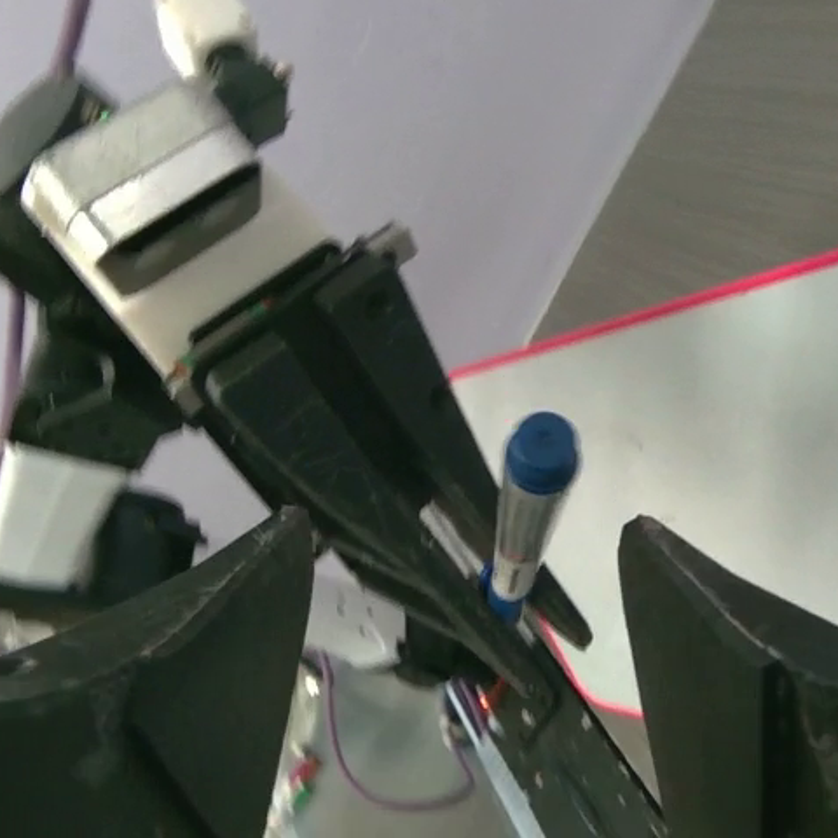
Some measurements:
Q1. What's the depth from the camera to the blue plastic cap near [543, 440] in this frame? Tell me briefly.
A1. Close to 106 mm.

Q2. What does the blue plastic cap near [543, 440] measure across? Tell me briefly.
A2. 10 mm

